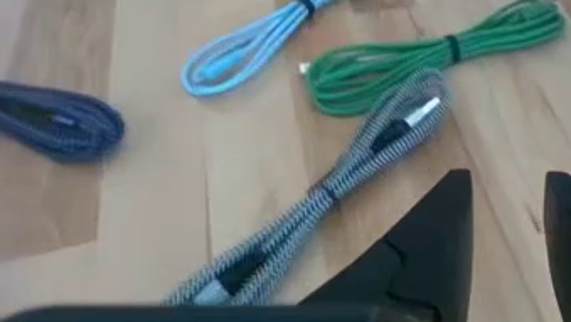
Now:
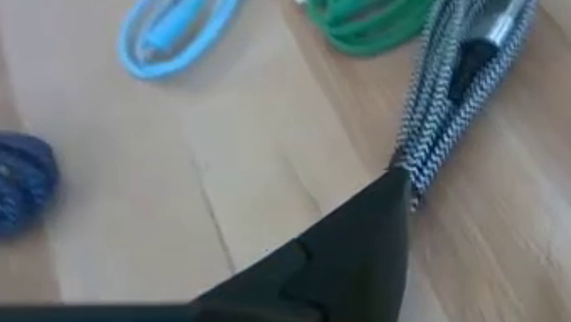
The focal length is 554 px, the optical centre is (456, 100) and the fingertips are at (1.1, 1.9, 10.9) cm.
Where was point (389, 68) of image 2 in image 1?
[343, 126]
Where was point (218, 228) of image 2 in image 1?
[207, 194]
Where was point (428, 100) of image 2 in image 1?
[358, 146]
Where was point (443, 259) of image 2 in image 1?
[337, 244]
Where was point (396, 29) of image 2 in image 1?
[356, 104]
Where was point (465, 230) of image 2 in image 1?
[356, 230]
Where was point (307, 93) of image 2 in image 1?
[288, 128]
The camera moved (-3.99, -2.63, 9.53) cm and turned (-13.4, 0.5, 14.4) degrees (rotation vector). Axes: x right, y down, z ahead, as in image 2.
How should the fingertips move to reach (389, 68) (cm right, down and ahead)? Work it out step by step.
Same point in image 1: (343, 126)
Lens distortion: small
Corrected for the turn = (343, 126) rotated by (13.4, -0.5, -14.4) degrees = (331, 25)
Disparity in x = 331 - 389 = -58 px
Pixels from centre = 331 - 456 = -125 px
Depth = (focal length * move right - pixels from centre * move ahead) / disparity = (554 * (-3.99) - (-125) * 9.53) / (-58) = (-2210.46 - (-1191.25)) / (-58) = -1019.21 / (-58) = 17.6 cm
Right of the camera = (x - centre x) * depth / focal length = (389 - 456) * 17.6 / 554 = -2.1 cm
Down from the camera = (y - centre y) * depth / focal length = (68 - 100) * 17.6 / 554 = -1.0 cm
Offset = (right, down, depth) - fingertips = (-2.1, -1.0, 17.6) - (1.1, 1.9, 10.9) = (-3.2, -2.9, 6.7) cm
Between the fingers? no
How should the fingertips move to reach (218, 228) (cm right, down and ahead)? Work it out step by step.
Same point in image 1: (207, 194)
Lens distortion: small
Corrected for the turn = (207, 194) rotated by (13.4, -0.5, -14.4) degrees = (222, 123)
Disparity in y = 123 - 228 = -105 px
Pixels from centre = 123 - 100 = 23 px
Depth = (focal length * move down - pixels from centre * move ahead) / disparity = (554 * (-2.63) - 23 * 9.53) / (-105) = (-1457.02 - 219.19) / (-105) = -1676.21 / (-105) = 16.0 cm
Right of the camera = (x - centre x) * depth / focal length = (218 - 456) * 16.0 / 554 = -6.9 cm
Down from the camera = (y - centre y) * depth / focal length = (228 - 100) * 16.0 / 554 = 3.7 cm
Offset = (right, down, depth) - fingertips = (-6.9, 3.7, 16.0) - (1.1, 1.9, 10.9) = (-8.0, 1.8, 5.1) cm
Between the fingers? no
